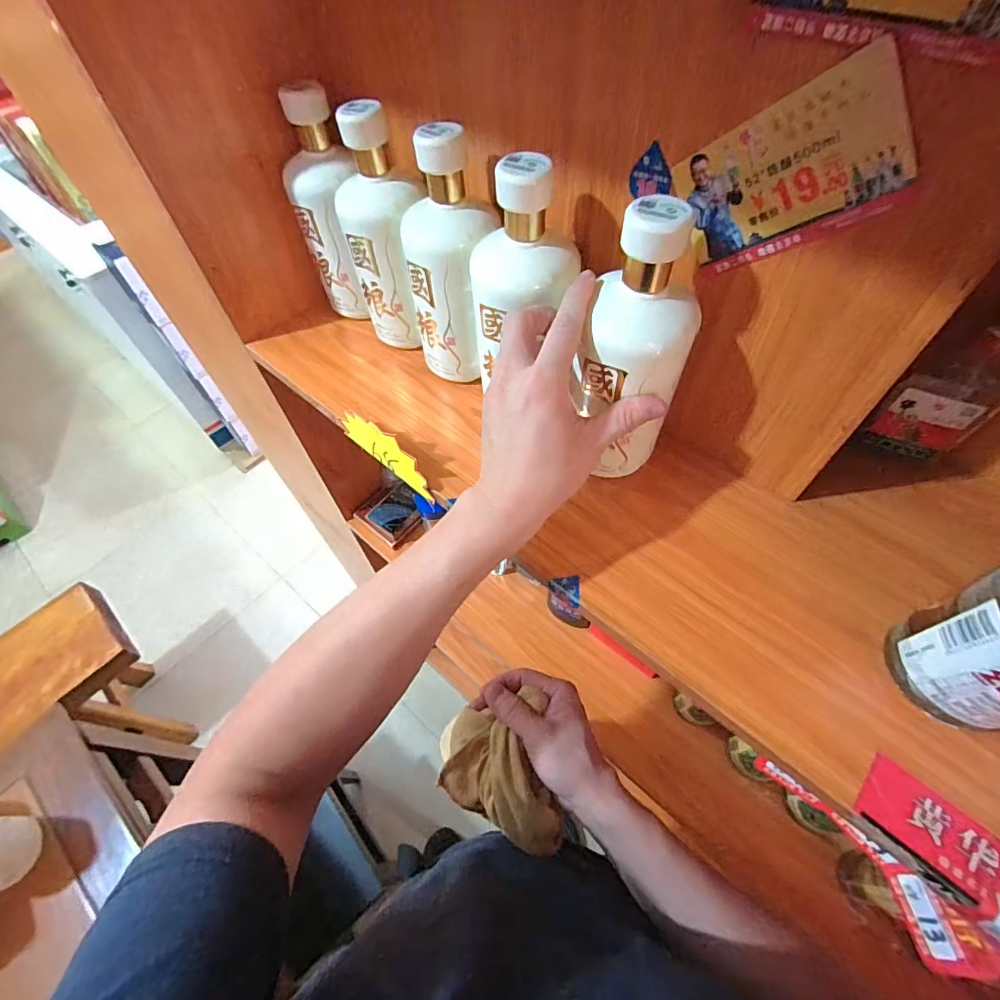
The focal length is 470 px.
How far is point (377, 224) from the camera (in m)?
0.401
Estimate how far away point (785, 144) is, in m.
0.249
